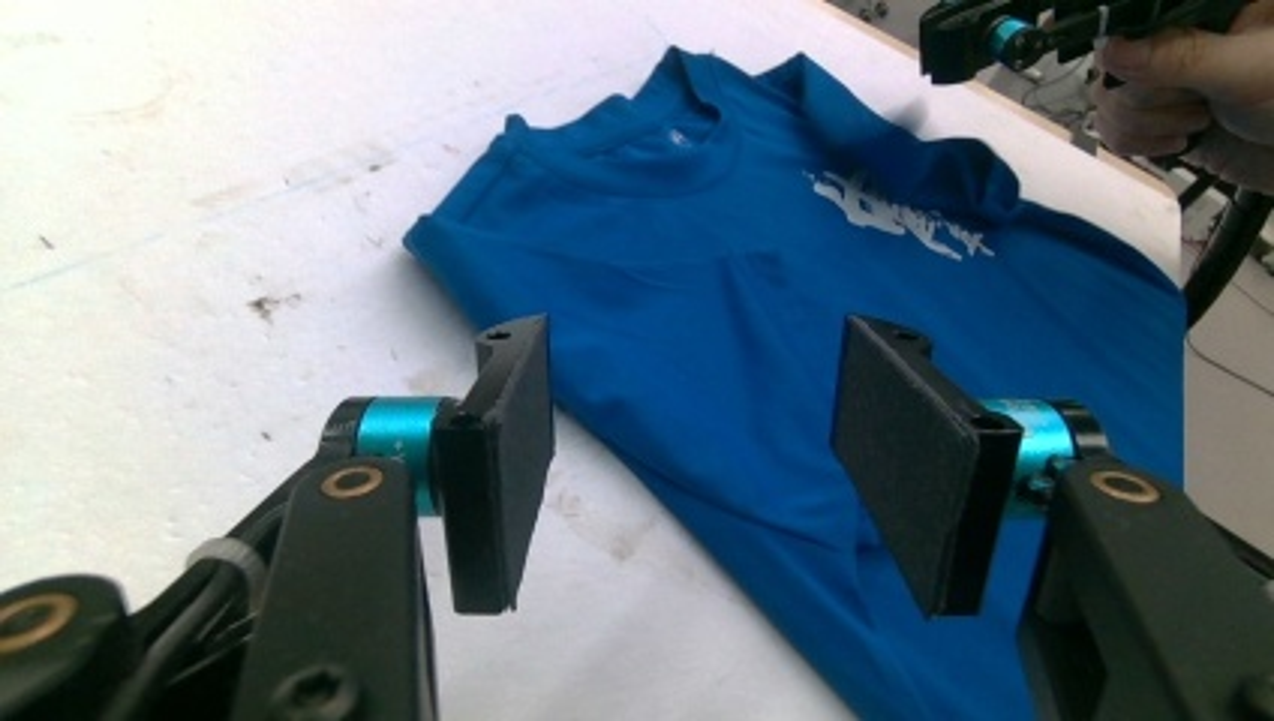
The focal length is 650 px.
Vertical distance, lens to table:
6 in
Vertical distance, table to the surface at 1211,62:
4 in
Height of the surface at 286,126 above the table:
0 in
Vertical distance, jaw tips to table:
3 in
